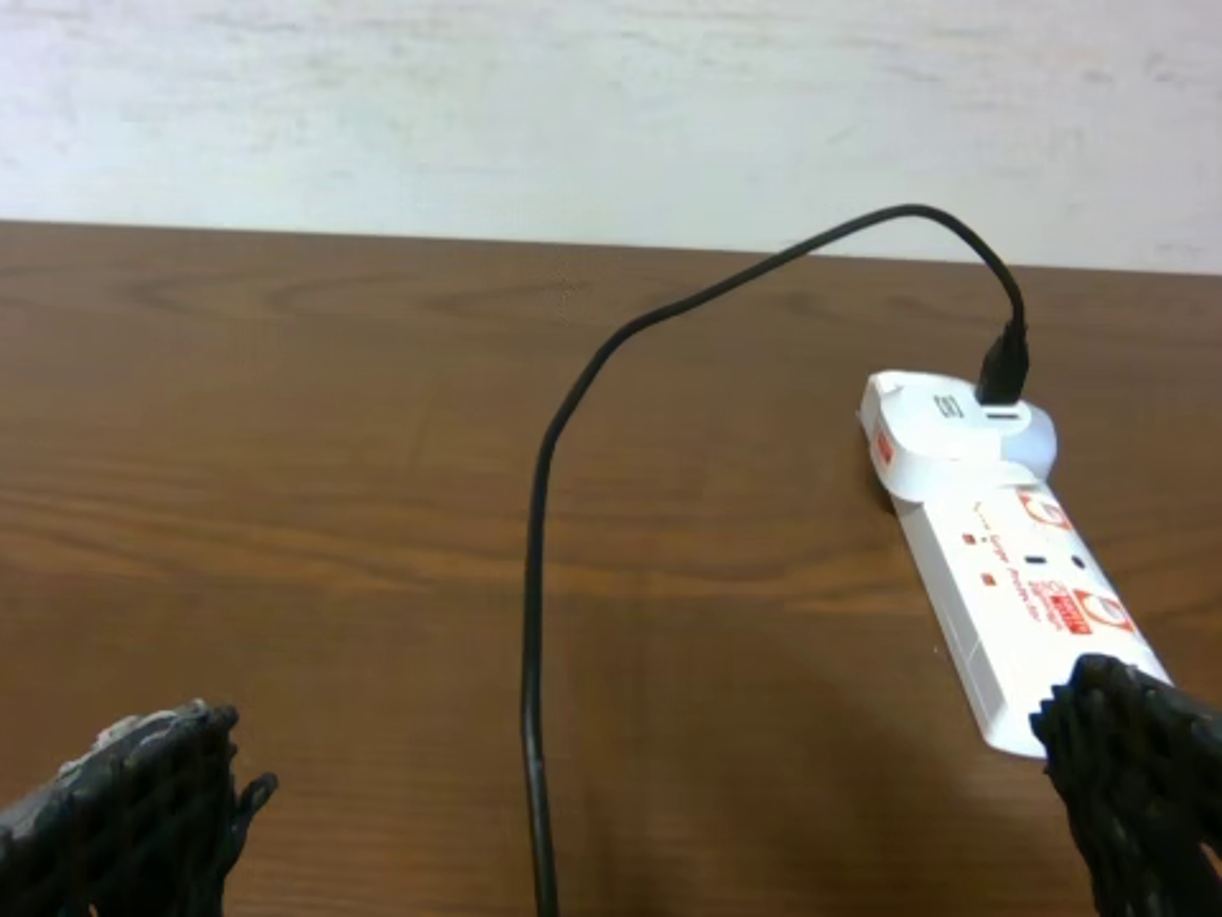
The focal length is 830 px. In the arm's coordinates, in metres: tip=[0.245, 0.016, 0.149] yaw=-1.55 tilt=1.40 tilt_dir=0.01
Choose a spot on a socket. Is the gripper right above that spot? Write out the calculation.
Socket: at (1001, 546)
Where the gripper would land: below the picture
Error right in the picture ≈ 0.148 m
Error up in the picture ≈ 0.173 m
Picture right, in the arm's axes = (cos(yaw), sin(yaw)) = (cos(-1.55), sin(-1.55)) = (0.021, -1.000)
Picture up, in the arm's axes = (-sin(yaw), cos(yaw)) = (1.000, 0.021)
Move = error right × picture right + error up × picture up = 0.148 × (0.021, -1.000) + 0.173 × (1.000, 0.021) = (0.176, -0.144) m
Goal = tip + move = (0.245, 0.016) + (0.176, -0.144) = (0.421, -0.128) m
Distance to move = √(0.176² + (-0.144)²) = 0.227 m
Lined up (within 0.02 m)? 0.227 ≥ 0.02, so no
